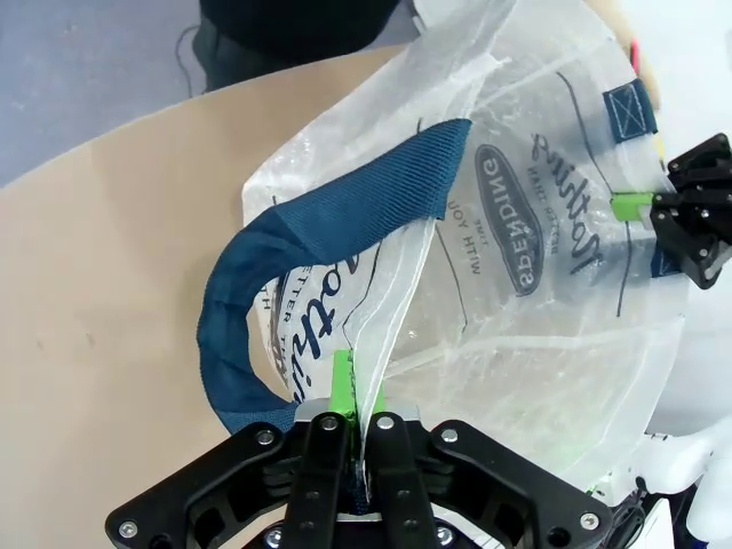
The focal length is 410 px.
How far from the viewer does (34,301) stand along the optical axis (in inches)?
12.67

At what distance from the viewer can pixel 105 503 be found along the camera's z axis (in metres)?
0.310

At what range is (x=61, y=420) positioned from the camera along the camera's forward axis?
0.311 metres

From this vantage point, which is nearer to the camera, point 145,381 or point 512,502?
point 512,502

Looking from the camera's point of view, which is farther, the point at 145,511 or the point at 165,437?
the point at 165,437

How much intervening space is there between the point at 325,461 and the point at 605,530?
0.066m

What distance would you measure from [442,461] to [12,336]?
0.415 meters

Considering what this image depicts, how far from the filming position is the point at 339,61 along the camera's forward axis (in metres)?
0.530

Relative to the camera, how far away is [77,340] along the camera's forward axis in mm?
335

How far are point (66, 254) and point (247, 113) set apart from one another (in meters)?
0.261

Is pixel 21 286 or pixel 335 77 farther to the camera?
pixel 335 77

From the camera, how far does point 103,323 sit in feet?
1.147

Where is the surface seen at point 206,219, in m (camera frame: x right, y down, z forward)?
(-0.158, -0.068, 0.413)

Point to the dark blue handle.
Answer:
(326, 227)

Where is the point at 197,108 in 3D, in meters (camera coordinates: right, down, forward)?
(-0.186, -0.205, 0.431)

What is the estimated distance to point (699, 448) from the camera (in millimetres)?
790

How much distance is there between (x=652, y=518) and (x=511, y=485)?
4.706 feet

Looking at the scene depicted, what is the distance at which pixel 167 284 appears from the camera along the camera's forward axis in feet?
1.259
